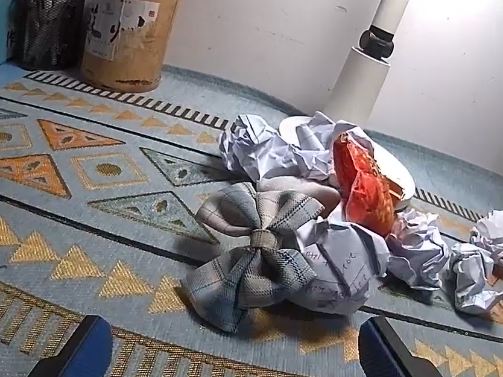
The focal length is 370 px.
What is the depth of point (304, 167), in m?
0.25
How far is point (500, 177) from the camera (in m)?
0.45
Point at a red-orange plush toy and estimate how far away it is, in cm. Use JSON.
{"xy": [365, 189], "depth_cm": 19.1}
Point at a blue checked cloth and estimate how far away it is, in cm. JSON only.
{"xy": [261, 274], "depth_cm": 17.5}
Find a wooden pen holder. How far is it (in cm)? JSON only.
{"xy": [131, 17], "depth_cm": 32.0}
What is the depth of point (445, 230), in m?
0.34
